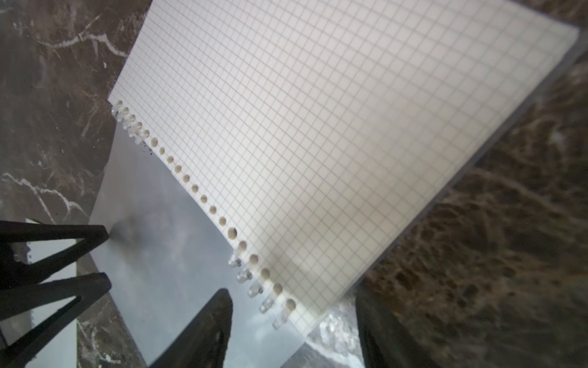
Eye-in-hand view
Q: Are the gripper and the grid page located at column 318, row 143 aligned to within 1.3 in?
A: no
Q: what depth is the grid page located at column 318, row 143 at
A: 3.9 in
